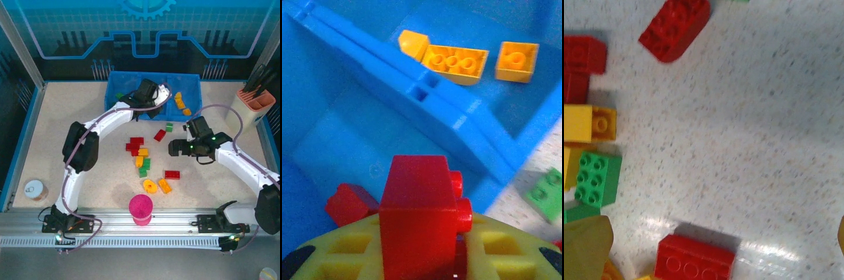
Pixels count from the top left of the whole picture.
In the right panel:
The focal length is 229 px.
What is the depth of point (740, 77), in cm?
19.4
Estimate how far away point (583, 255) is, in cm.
7.7
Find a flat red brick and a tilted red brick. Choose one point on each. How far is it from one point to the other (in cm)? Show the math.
Flat red brick: at (694, 259), depth ≈ 18.7 cm
Tilted red brick: at (674, 26), depth ≈ 18.9 cm
Difference in the image plane ≈ 19.3 cm
Depth difference = 18.9 - 18.7 = 0.2 cm
Distance = sqrt(difference in the image plane^2 + depth difference^2) = sqrt(19.3^2 + 0.2^2) = 19.3 cm
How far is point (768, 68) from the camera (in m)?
0.19
